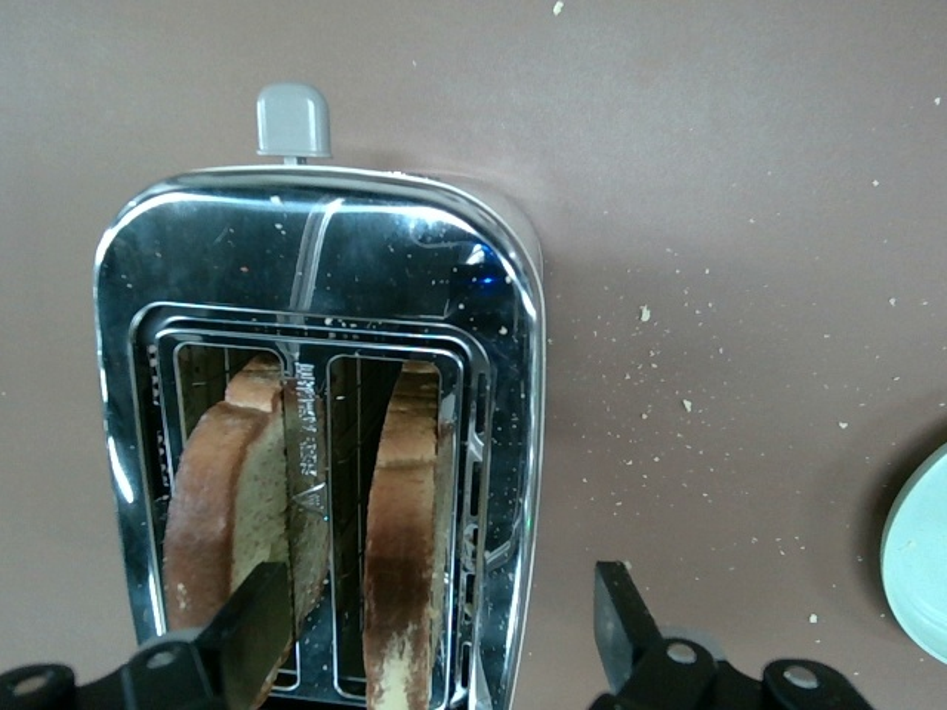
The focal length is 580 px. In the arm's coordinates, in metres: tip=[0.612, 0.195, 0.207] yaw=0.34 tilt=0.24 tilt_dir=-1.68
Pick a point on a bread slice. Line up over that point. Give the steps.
Bread slice: pixel (406, 546)
Going straight down, the gripper lands at: (442, 578)
Gap right in the image ~ -0.008 m
Gap up in the image ~ 0.016 m
Image right, in the arm's axes = (cos(yaw), sin(yaw)) = (cos(0.34), sin(0.34)) = (0.943, 0.333)
Image up, in the arm's axes = (-sin(yaw), cos(yaw)) = (-0.333, 0.943)
Move = gap right * image right + gap up * image up = -0.008 * (0.943, 0.333) + 0.016 * (-0.333, 0.943) = (-0.013, 0.012) m
Target = tip + move = (0.612, 0.195) + (-0.013, 0.012) = (0.599, 0.207) m
Distance to move = sqrt((-0.013)**2 + 0.012**2) = 0.018 m
Lined up before moving (within 0.02 m)? 0.018 < 0.02, so yes
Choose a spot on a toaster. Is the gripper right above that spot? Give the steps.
Toaster: pixel (344, 272)
Going straight down, the gripper lands at: (442, 578)
Gap right in the image ~ -0.031 m
Gap up in the image ~ 0.083 m
Image right, in the arm's axes = (cos(yaw), sin(yaw)) = (cos(0.34), sin(0.34)) = (0.943, 0.333)
Image up, in the arm's axes = (-sin(yaw), cos(yaw)) = (-0.333, 0.943)
Move = gap right * image right + gap up * image up = -0.031 * (0.943, 0.333) + 0.083 * (-0.333, 0.943) = (-0.057, 0.068) m
Target = tip + move = (0.612, 0.195) + (-0.057, 0.068) = (0.555, 0.263) m
Distance to move = sqrt((-0.057)**2 + 0.068**2) = 0.089 m
Lined up (within 0.02 m)? 0.089 >= 0.02, so no
